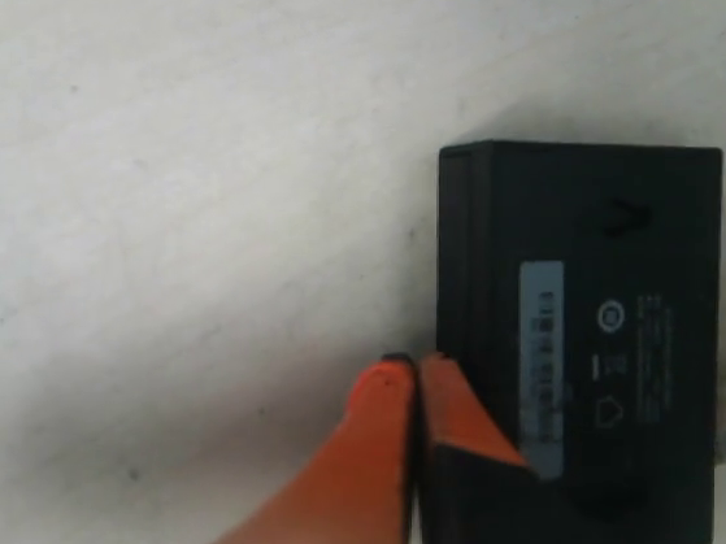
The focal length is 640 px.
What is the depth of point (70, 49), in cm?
10.5
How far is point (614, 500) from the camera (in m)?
0.112
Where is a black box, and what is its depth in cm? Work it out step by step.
Pixel: (578, 251)
Opposite edges: (439, 348), (714, 357)
Size in pixels = sqrt((714 - 439)^2 + (357 - 348)^2) = 275 px
Physical size ≈ 5.1 cm
Distance = focal length * physical size / size in pixels = 640 * 5.1 / 275 = 11.9 cm
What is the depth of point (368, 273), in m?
0.126
